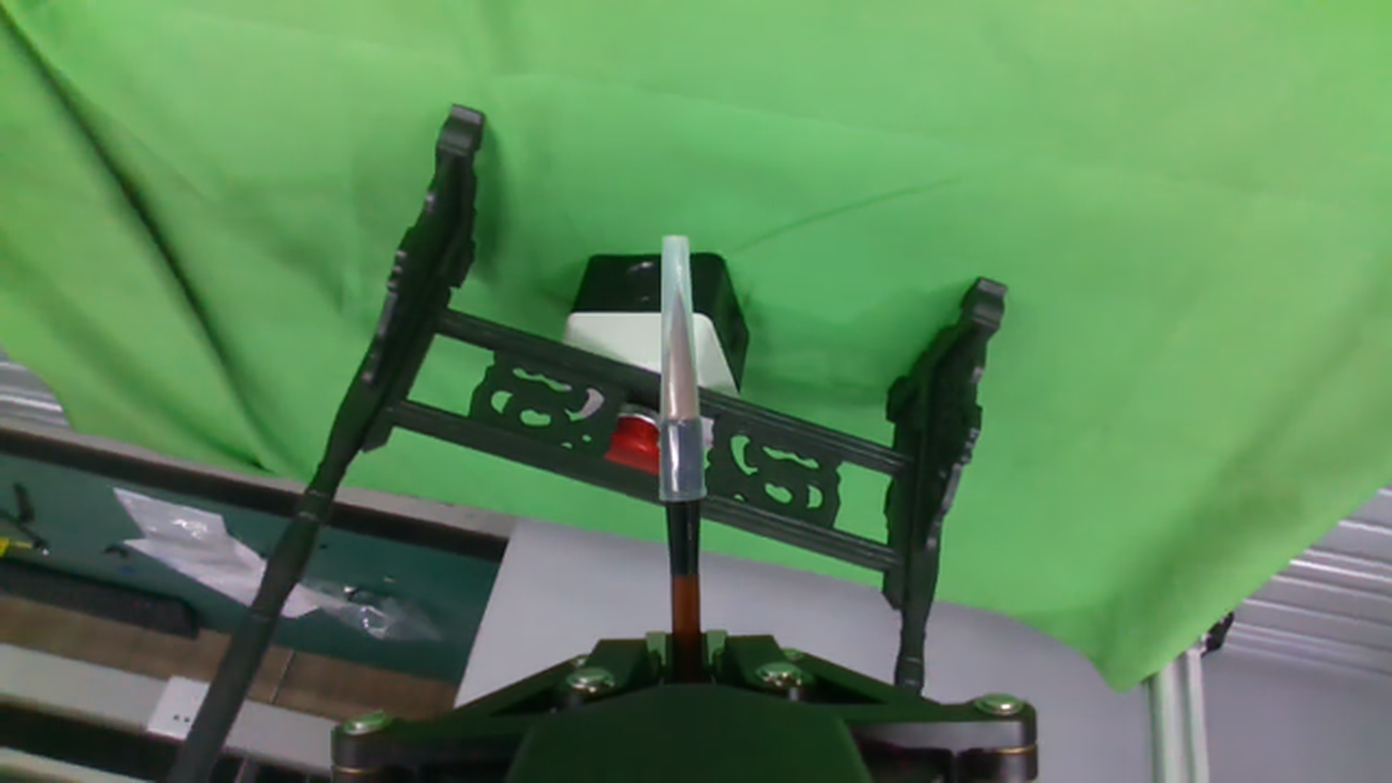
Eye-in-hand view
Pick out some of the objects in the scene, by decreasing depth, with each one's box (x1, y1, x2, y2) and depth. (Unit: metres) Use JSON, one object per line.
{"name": "clear plastic bag", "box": [115, 489, 442, 642], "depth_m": 1.313}
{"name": "red object", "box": [605, 415, 659, 476], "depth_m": 0.436}
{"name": "green cloth", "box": [0, 0, 1392, 687], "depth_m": 0.389}

